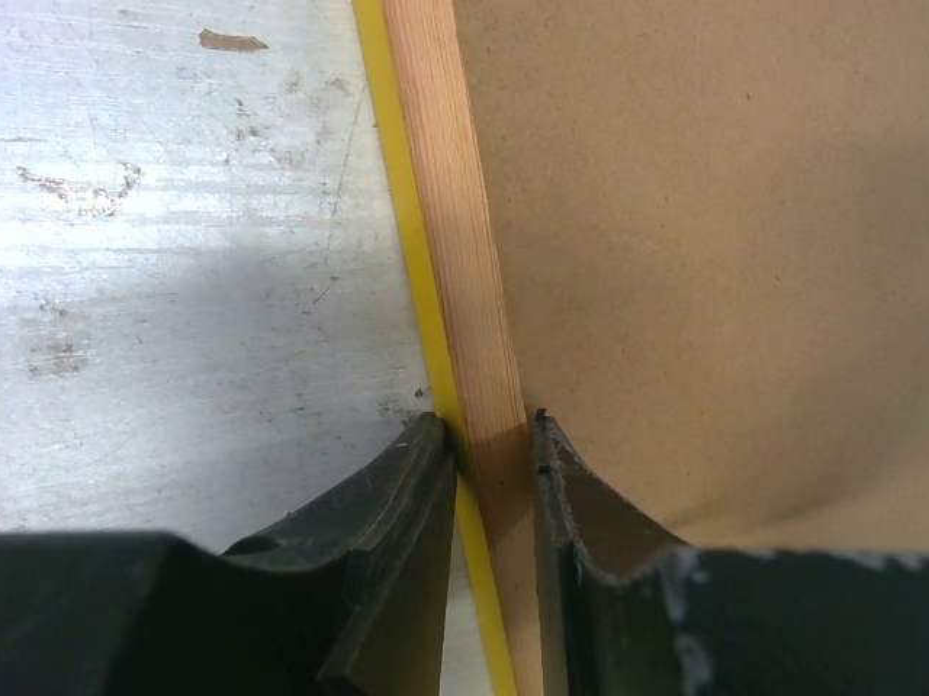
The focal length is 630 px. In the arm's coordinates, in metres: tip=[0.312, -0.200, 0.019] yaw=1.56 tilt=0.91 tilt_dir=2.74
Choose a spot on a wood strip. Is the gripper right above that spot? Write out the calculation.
Wood strip: at (495, 390)
Spot straight below the gripper: (490, 427)
Offset right in the picture ≈ 0.001 m
Offset up in the picture ≈ 0.009 m
Picture right, in the arm's axes = (cos(yaw), sin(yaw)) = (cos(1.56), sin(1.56)) = (0.011, 1.000)
Picture up, in the arm's axes = (-sin(yaw), cos(yaw)) = (-1.000, 0.011)
Move = offset right × picture right + offset up × picture up = 0.001 × (0.011, 1.000) + 0.009 × (-1.000, 0.011) = (-0.009, 0.001) m
Goal = tip + move = (0.312, -0.200) + (-0.009, 0.001) = (0.303, -0.199) m
Distance to move = √((-0.009)² + 0.001²) = 0.009 m
Lined up (within 0.02 m)? 0.009 < 0.02, so yes
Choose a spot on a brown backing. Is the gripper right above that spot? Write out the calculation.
Brown backing: at (807, 181)
Spot straight below the gripper: (490, 427)
Offset right in the picture ≈ 0.099 m
Offset up in the picture ≈ 0.067 m
Picture right, in the arm's axes = (cos(yaw), sin(yaw)) = (cos(1.56), sin(1.56)) = (0.011, 1.000)
Picture up, in the arm's axes = (-sin(yaw), cos(yaw)) = (-1.000, 0.011)
Move = offset right × picture right + offset up × picture up = 0.099 × (0.011, 1.000) + 0.067 × (-1.000, 0.011) = (-0.066, 0.100) m
Goal = tip + move = (0.312, -0.200) + (-0.066, 0.100) = (0.246, -0.100) m
Distance to move = √((-0.066)² + 0.100²) = 0.120 m
Lined up (within 0.02 m)? 0.120 ≥ 0.02, so no
